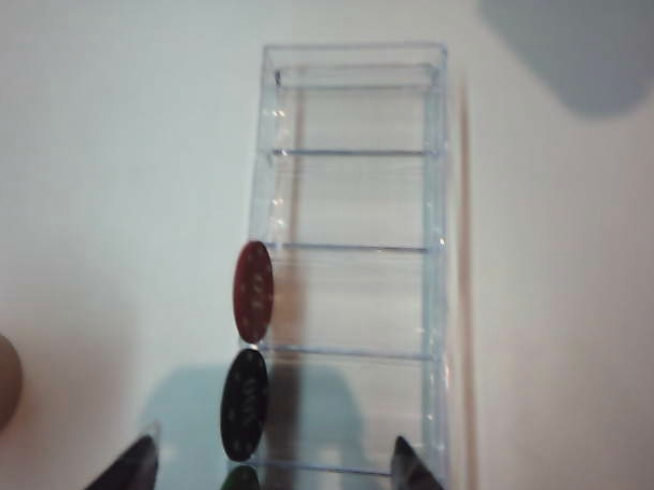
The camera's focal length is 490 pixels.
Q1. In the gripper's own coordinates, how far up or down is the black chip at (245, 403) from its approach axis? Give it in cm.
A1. Down by 4.8 centimetres

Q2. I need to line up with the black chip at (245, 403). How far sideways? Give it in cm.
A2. Left by 1.7 centimetres

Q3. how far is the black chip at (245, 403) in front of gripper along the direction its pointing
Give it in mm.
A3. 60 millimetres

